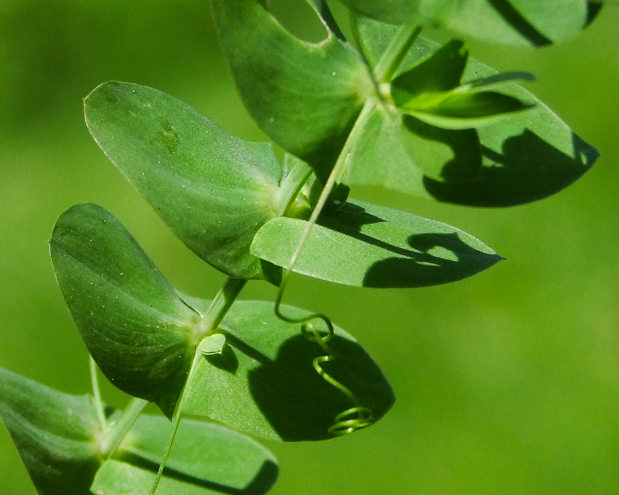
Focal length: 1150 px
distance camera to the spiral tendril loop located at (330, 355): 12.0 centimetres
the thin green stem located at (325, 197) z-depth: 10.0 centimetres
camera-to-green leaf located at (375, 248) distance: 11.0 centimetres
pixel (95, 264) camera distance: 11.4 centimetres
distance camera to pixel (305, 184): 11.5 centimetres
